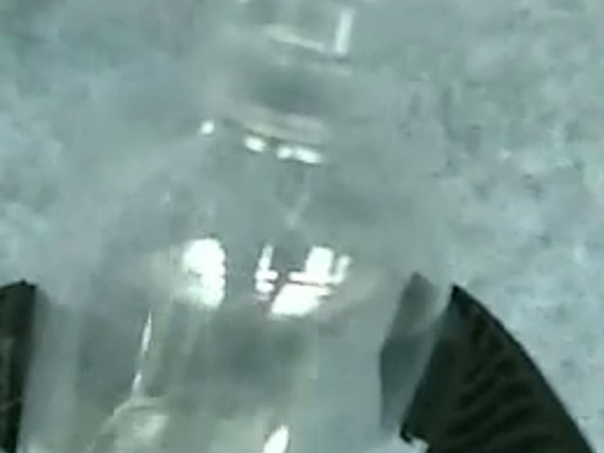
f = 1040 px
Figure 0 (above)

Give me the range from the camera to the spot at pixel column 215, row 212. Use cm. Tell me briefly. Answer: Around 12.1 cm.
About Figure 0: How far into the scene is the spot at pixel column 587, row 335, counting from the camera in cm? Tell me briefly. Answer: Maybe 14.4 cm.
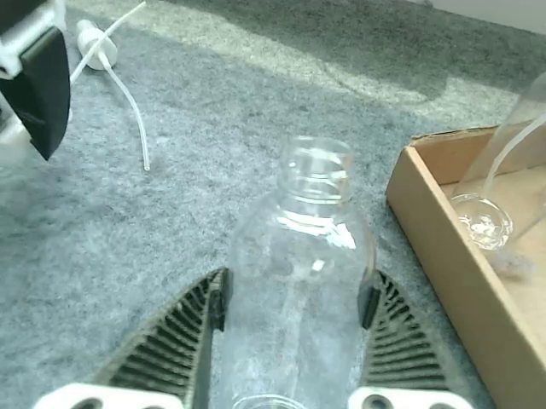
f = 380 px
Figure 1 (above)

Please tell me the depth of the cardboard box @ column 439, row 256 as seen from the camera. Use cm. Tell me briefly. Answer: Around 17.9 cm.
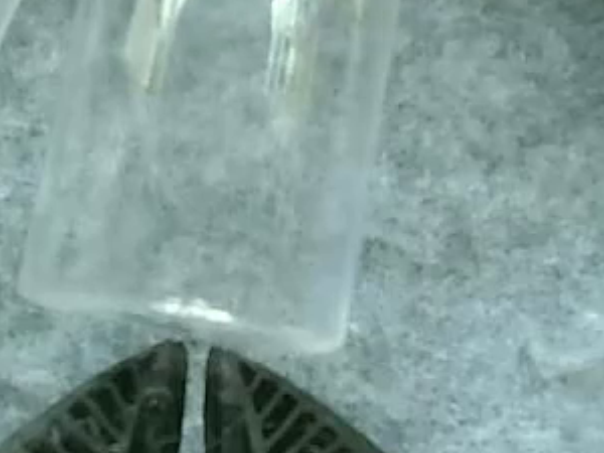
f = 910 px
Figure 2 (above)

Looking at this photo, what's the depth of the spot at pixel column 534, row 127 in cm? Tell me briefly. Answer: Close to 13.9 cm.
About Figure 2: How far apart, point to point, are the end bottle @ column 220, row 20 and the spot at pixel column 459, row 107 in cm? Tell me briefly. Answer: About 4.0 cm, straight-line.
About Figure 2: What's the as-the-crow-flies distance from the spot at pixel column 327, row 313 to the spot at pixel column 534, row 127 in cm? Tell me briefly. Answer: It's about 4.2 cm.
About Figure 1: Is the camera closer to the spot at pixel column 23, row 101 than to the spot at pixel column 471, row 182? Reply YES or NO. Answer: YES
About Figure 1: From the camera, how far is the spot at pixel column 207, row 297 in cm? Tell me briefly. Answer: It's 11.5 cm away.
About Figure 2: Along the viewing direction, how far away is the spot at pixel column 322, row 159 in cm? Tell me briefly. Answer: That's 13.9 cm.
